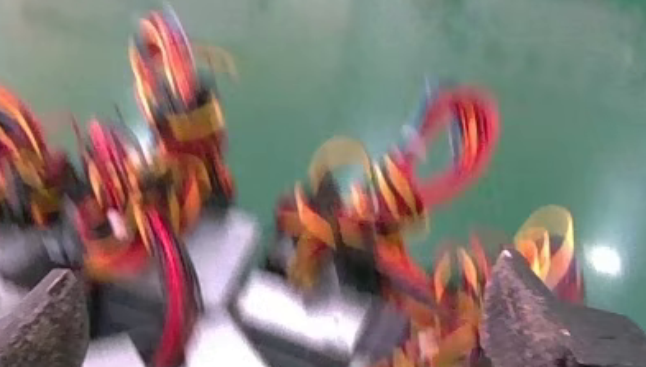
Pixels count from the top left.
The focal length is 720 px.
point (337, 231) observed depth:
36 cm
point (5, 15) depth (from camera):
317 cm
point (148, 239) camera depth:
33 cm
